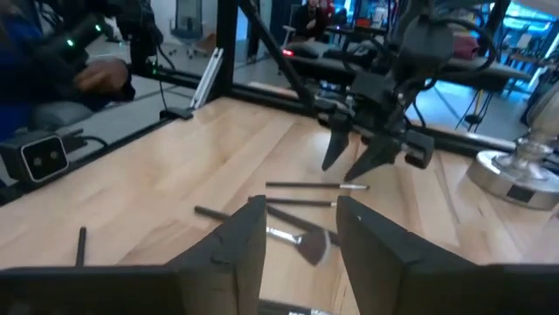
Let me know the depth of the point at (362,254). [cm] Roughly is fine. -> 8 cm.
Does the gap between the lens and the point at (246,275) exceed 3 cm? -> Yes.
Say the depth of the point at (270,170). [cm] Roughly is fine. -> 42 cm.
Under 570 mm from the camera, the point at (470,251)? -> Yes.
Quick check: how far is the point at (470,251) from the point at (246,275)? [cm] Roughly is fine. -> 35 cm.
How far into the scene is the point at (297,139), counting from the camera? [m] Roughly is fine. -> 0.52 m.
